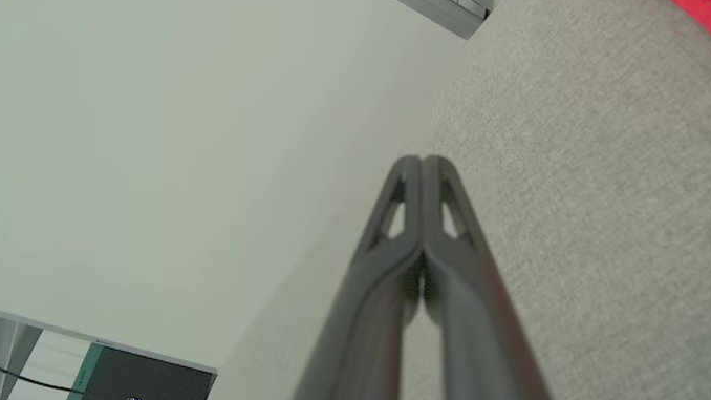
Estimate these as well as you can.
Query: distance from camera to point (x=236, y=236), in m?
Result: Roughly 0.991 metres
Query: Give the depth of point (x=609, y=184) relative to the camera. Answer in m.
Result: Roughly 0.178 metres
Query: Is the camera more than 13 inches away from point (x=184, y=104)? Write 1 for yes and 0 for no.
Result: 1
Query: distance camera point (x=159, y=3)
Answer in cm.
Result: Roughly 68.2 centimetres
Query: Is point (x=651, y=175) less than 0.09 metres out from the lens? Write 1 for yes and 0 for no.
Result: 0
